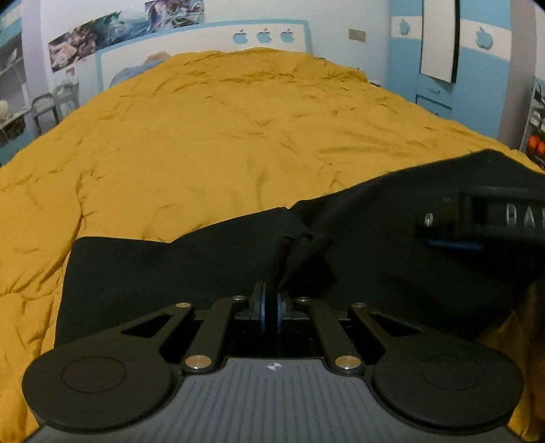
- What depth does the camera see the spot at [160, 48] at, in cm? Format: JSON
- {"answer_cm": 143.6}
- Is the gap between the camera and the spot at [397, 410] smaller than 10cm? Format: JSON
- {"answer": true}
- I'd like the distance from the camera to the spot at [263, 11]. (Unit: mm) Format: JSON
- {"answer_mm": 1469}
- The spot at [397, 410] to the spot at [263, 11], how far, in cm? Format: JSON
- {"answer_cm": 222.7}
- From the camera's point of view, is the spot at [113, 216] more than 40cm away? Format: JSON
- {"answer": false}
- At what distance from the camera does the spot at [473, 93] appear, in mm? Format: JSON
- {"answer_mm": 1080}
